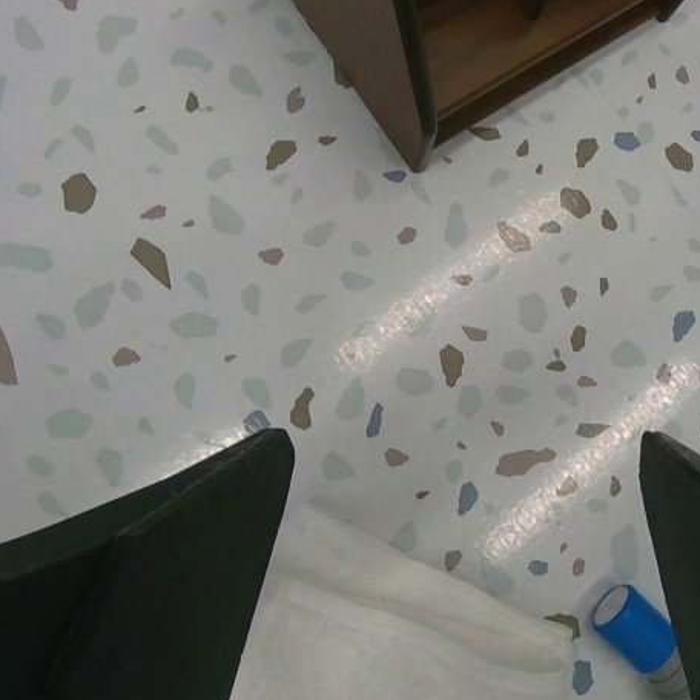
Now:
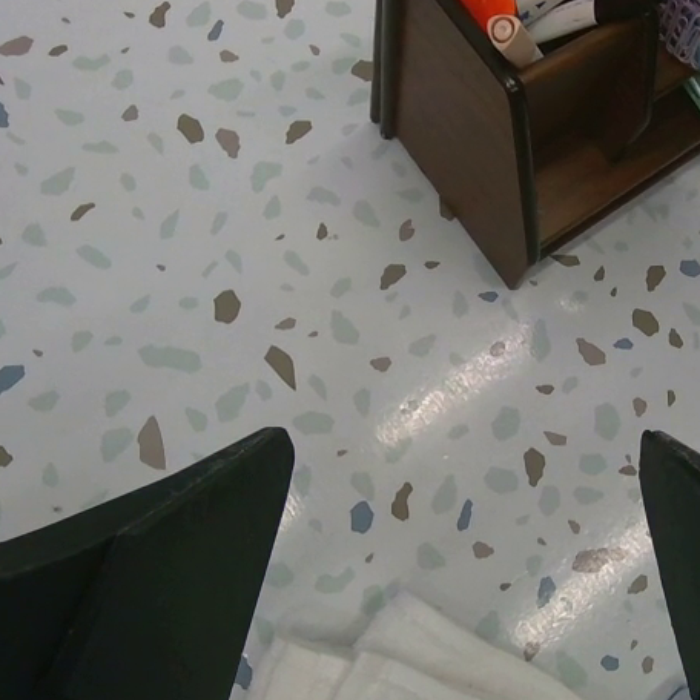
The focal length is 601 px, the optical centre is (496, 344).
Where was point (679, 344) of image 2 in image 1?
[613, 226]
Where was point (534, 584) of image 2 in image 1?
[455, 490]
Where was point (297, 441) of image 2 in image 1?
[176, 348]
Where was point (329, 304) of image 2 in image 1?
[205, 189]
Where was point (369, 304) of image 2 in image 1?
[254, 188]
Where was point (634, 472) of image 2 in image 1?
[563, 367]
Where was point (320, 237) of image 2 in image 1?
[189, 108]
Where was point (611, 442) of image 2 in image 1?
[538, 336]
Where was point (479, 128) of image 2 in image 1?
out of view
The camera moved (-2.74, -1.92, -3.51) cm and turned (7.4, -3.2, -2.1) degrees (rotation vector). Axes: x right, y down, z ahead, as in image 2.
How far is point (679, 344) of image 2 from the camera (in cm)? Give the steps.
Match in image 1: (613, 226)
Lens distortion: small
Corrected for the turn = (613, 226) rotated by (-7.4, 3.2, 2.1) degrees = (649, 309)
Disparity in y = 309 − 344 = -35 px
Pixels from centre = 309 − 344 = -35 px
Depth = (focal length × move down − pixels from centre × move ahead) / disparity = (601 × (-1.92) − (-35) × (-3.51)) / (-35) = (-1153.92 − 122.85) / (-35) = -1276.77 / (-35) = 36.5 cm
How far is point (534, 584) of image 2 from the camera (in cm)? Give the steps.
Match in image 1: (455, 490)
Lens distortion: small
Corrected for the turn = (455, 490) rotated by (-7.4, 3.2, 2.1) degrees = (481, 574)
Disparity in x = 481 − 534 = -53 px
Pixels from centre = 481 − 496 = -15 px
Depth = (focal length × move right − pixels from centre × move ahead) / disparity = (601 × (-2.74) − (-15) × (-3.51)) / (-53) = (-1646.74 − 52.65) / (-53) = -1699.39 / (-53) = 32.1 cm
